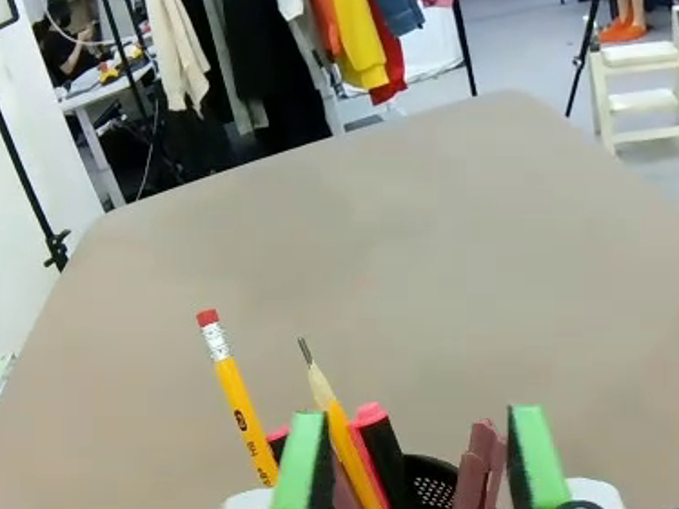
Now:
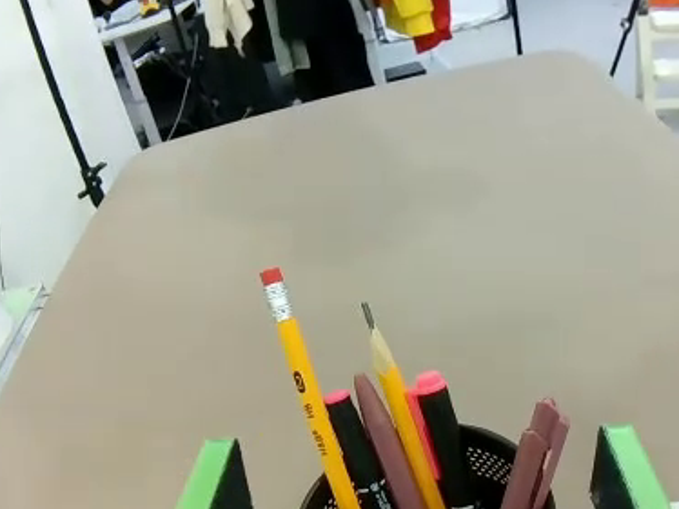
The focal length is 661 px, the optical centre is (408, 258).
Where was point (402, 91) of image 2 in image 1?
[359, 140]
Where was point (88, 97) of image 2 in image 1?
[50, 166]
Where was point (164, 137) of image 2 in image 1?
[129, 202]
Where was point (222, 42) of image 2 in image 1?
[180, 105]
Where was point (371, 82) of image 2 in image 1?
[328, 134]
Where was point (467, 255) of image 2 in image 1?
[423, 294]
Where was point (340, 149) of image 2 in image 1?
[296, 201]
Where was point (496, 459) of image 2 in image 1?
[445, 486]
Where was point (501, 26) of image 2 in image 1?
[458, 73]
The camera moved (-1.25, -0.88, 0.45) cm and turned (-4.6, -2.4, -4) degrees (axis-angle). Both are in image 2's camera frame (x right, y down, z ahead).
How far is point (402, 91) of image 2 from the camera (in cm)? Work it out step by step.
Match in image 1: (359, 140)
Lens distortion: small
Corrected for the turn = (359, 140) rotated by (4.6, 2.4, 4) degrees = (396, 82)
Disparity in y = 82 - 91 = -9 px, too small to triangulate
Depth ~ 78.7 cm
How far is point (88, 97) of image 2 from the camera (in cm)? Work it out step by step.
Match in image 1: (50, 166)
Lens distortion: too large to triangulate
Depth ~ 170.1 cm
